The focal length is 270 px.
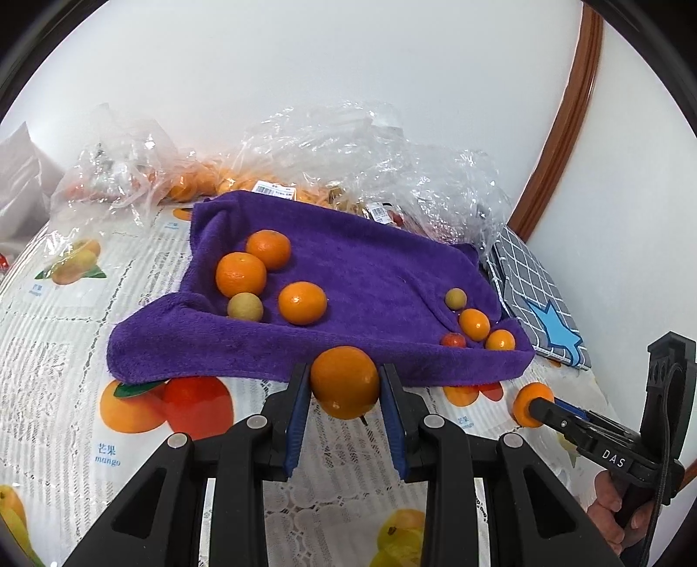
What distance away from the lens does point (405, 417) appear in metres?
0.080

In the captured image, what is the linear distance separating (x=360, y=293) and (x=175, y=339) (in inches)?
6.89

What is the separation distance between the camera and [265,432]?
0.073m

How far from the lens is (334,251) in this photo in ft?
1.007

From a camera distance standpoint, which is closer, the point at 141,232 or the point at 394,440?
the point at 394,440

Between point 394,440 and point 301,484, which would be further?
point 301,484

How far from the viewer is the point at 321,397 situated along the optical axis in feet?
0.357

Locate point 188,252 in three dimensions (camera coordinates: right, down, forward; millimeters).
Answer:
(-150, -48, 225)

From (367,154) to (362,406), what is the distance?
1.311 feet

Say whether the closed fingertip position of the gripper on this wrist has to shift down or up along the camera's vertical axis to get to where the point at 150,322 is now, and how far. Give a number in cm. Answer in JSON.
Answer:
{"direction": "up", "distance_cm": 2.3}

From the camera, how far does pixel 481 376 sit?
21.2 centimetres

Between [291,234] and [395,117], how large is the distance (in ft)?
1.040

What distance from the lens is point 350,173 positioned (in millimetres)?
388

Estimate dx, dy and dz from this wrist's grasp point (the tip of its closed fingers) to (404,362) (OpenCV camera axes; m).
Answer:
(0.042, 0.006, 0.046)

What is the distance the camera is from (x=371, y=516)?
113 mm

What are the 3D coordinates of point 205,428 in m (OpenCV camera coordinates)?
(-0.076, 0.069, 0.121)

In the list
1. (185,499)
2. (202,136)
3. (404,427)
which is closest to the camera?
(185,499)

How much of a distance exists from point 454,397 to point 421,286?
5.67 inches

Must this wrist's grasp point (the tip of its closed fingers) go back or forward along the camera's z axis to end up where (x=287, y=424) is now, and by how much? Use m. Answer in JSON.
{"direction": "back", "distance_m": 0.054}

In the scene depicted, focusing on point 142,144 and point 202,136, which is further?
point 202,136

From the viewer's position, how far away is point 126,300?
0.516 ft

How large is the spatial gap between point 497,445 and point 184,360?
15.7 centimetres

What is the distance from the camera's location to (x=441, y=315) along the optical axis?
0.273 meters

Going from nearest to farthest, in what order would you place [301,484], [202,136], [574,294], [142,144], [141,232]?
[301,484], [142,144], [141,232], [202,136], [574,294]

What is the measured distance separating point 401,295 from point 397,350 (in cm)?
12.1

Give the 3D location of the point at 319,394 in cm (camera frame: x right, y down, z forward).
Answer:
(-1.0, 3.9, 10.9)

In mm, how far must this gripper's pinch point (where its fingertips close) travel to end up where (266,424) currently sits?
60
